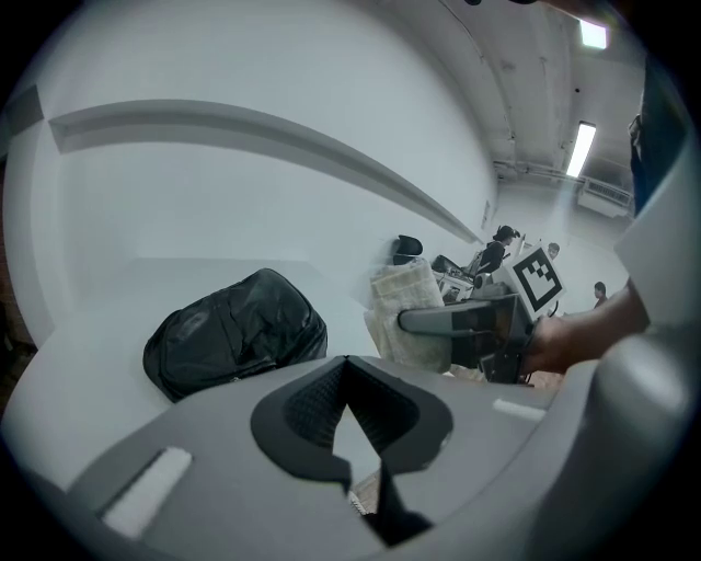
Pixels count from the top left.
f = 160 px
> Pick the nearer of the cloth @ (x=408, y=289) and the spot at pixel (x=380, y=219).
the cloth @ (x=408, y=289)
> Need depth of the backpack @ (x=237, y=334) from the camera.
24.9cm
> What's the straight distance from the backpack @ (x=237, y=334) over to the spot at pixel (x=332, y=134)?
96.6cm
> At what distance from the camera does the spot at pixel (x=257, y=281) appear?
35.1cm
